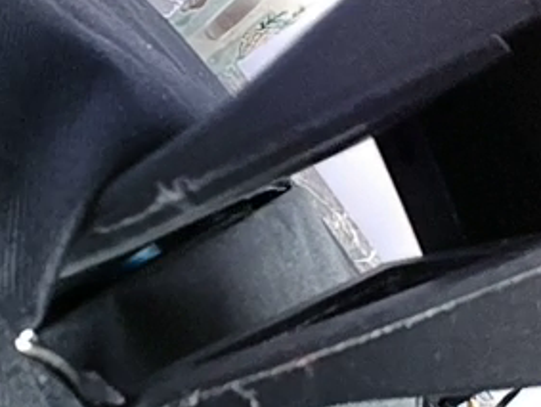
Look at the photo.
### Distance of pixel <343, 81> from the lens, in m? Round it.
0.08 m

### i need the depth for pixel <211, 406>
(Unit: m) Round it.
0.08 m

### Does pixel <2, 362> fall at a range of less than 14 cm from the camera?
Yes

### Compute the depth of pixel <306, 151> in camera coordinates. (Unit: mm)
83 mm

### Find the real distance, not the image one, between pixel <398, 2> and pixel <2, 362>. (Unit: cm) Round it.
6 cm

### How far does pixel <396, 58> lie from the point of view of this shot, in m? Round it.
0.08 m

